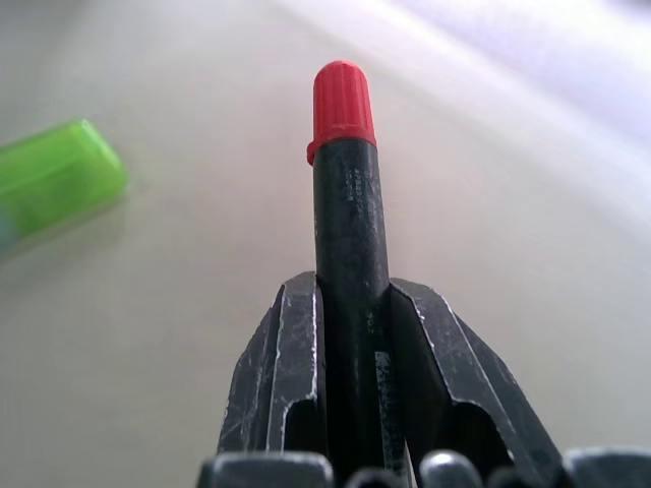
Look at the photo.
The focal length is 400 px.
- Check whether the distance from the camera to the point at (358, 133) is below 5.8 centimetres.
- No
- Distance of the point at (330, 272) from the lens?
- 8.8 centimetres
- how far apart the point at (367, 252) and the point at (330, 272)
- 0.9 centimetres
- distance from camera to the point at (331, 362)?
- 7.8 centimetres
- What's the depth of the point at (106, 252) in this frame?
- 12.7 centimetres
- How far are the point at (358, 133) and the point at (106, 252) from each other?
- 8.8 centimetres
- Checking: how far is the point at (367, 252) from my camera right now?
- 8.8 centimetres
